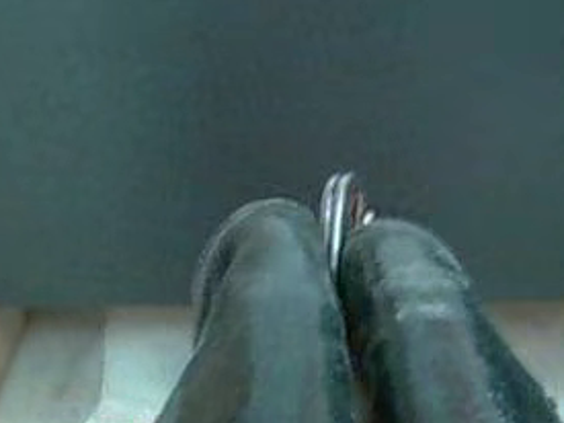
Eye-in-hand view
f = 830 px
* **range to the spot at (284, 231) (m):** 0.081
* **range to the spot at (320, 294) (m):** 0.071
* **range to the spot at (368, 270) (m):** 0.079
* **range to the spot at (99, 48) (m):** 0.635
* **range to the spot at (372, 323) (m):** 0.071
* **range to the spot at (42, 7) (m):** 0.617
